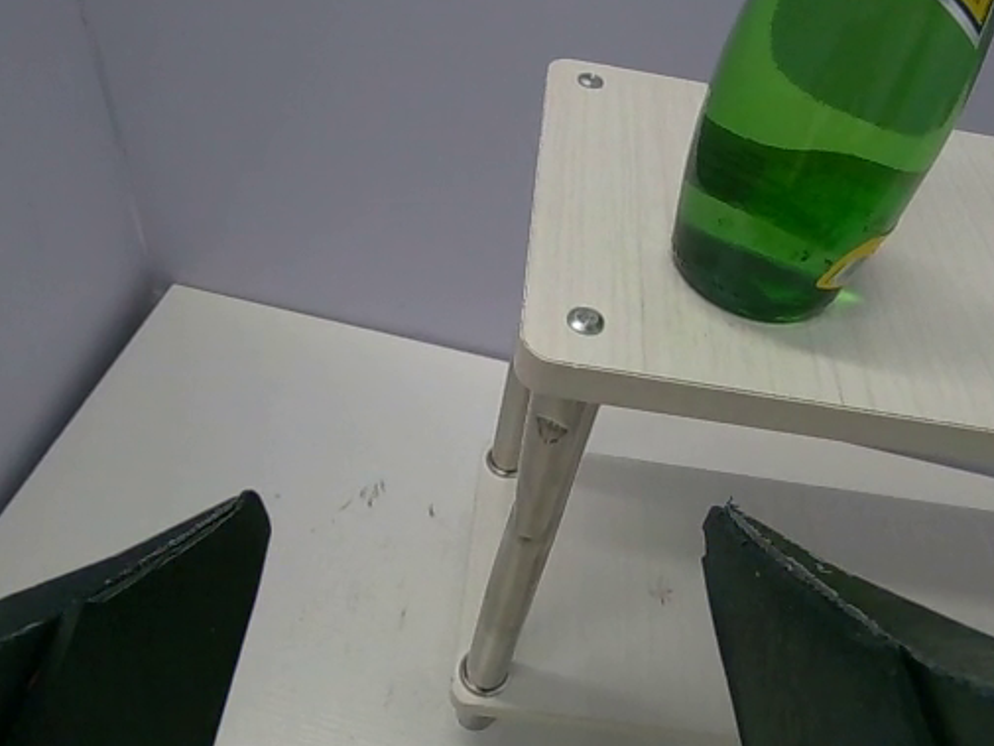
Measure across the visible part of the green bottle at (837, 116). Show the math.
Actual size ≈ 6.4 cm
Endpoints: (716, 68), (936, 156)
Size in the image = sqrt((936 - 716)^2 + (156 - 68)^2) = 237 px
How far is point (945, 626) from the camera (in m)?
0.089
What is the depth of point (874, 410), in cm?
23.4
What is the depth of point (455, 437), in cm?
64.4
